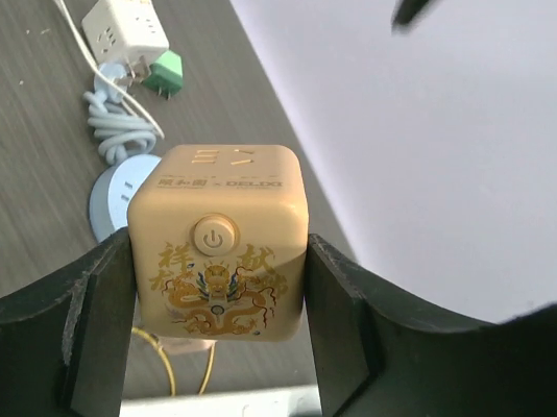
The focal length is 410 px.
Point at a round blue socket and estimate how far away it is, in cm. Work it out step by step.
Location: (116, 187)
Opposite edges: (94, 236), (136, 155)
Apparent size = √((136 − 94)² + (236 − 155)²) = 91 px
Real size ≈ 7.7 cm
Distance from the camera = focal length × real size / apparent size = 410 × 7.7 / 91 = 34.7 cm
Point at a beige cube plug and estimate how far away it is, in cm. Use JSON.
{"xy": [218, 217], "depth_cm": 12.0}
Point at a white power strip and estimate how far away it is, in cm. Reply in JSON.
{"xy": [243, 416], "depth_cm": 34.5}
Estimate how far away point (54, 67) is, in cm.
36.7
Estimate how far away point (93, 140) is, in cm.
37.0
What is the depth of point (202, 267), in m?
0.125
